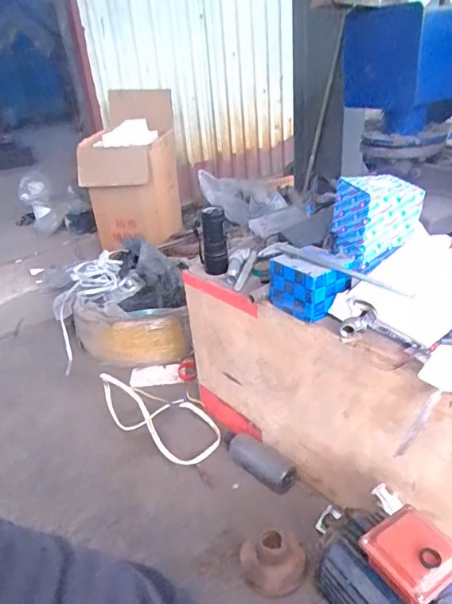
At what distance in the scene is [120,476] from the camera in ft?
3.447

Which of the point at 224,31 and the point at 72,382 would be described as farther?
the point at 224,31

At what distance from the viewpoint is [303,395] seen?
35.41 inches

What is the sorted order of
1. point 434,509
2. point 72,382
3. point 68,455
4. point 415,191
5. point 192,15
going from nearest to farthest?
point 434,509
point 415,191
point 68,455
point 72,382
point 192,15

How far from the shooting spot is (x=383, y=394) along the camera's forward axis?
0.748 m

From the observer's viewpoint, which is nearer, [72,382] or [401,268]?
[401,268]

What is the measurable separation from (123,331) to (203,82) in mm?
1719

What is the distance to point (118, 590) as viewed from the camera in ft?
0.964

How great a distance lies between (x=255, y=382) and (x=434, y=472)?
38.8 centimetres

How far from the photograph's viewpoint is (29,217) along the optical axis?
217.5 centimetres

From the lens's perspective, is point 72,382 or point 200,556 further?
point 72,382

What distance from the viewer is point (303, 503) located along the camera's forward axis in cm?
95.7

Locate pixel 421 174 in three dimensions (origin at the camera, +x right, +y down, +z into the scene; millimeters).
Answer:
(522, -341, 1239)

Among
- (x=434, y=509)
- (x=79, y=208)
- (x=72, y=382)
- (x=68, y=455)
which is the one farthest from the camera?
(x=79, y=208)

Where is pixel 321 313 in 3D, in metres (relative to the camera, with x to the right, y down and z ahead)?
(0.169, 0.020, 0.823)

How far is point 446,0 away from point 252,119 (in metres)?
1.733

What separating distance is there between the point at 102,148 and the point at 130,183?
183 millimetres

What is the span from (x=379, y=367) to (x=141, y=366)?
796 millimetres

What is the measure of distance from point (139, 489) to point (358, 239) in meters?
0.698

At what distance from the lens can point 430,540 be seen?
2.099 feet

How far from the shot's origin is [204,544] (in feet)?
2.961

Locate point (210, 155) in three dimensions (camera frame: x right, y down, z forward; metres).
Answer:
(-0.090, -0.844, 2.681)

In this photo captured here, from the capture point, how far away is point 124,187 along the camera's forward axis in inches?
71.54
